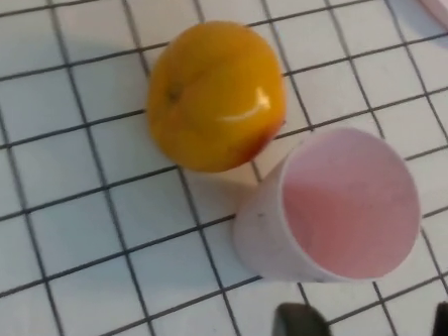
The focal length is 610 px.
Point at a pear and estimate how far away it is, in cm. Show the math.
Pixel: (216, 95)
Edge pixels: (216, 21), (216, 173)
Size in pixels = 173 - 21 = 152 px
Physical size ≈ 7.9 cm
Depth = focal length * physical size / size in pixels = 610 * 7.9 / 152 = 31.7 cm
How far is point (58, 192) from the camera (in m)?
0.35
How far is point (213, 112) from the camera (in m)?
0.30
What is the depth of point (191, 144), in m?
0.32
